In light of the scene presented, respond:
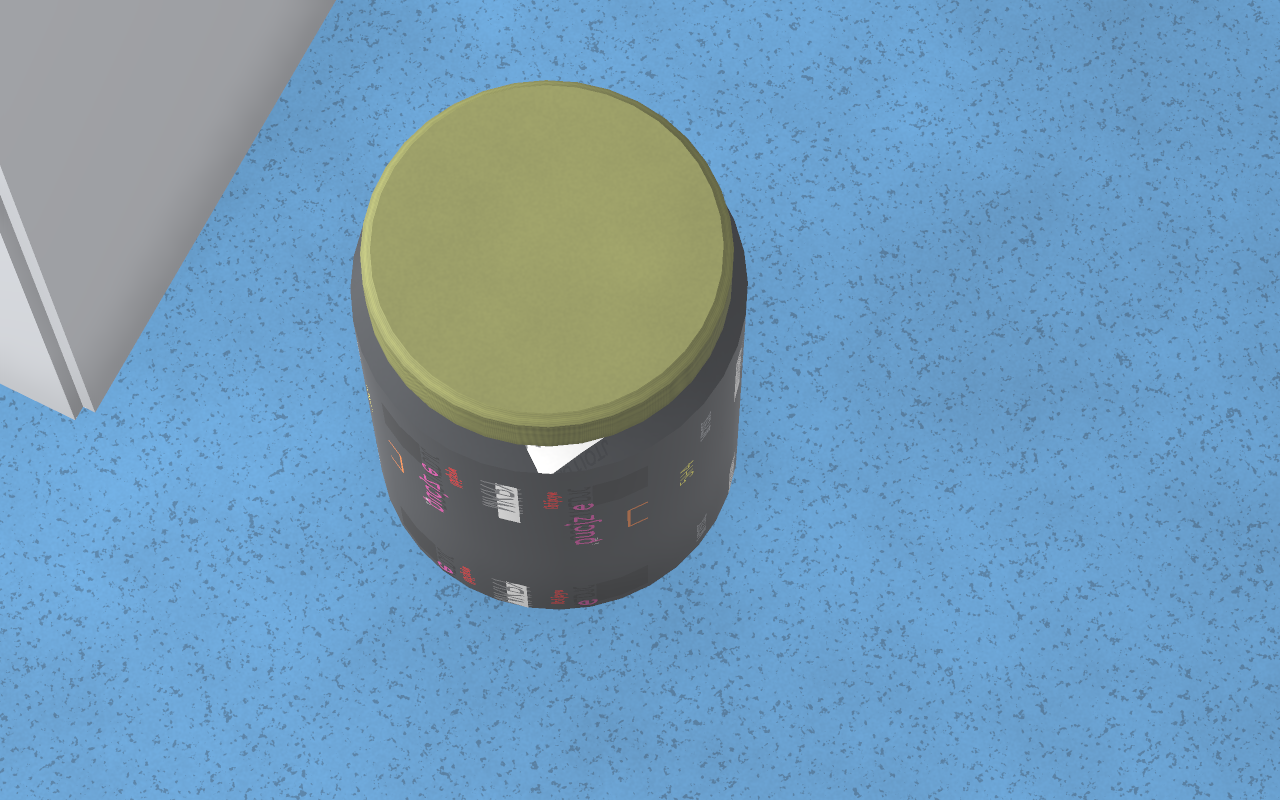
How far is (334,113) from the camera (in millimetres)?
899

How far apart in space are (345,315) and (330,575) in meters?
0.060

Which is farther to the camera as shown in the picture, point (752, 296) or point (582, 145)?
point (752, 296)

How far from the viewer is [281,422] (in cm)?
87.4

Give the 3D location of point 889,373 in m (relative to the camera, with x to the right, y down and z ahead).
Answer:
(0.055, -0.006, 0.877)

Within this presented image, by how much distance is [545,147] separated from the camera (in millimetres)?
770

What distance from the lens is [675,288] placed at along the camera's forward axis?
0.760 meters

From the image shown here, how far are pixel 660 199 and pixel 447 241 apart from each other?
4.1cm

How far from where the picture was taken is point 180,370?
878mm

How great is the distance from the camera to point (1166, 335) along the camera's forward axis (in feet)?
2.888

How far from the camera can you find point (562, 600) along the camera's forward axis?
0.847 meters

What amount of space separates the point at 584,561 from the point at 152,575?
0.101 m

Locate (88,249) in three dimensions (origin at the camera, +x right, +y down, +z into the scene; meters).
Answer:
(-0.112, -0.031, 0.819)

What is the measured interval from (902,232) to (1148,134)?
0.198 feet

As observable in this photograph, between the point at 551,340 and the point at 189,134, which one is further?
the point at 189,134

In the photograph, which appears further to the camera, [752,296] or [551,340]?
[752,296]

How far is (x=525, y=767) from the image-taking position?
848 millimetres
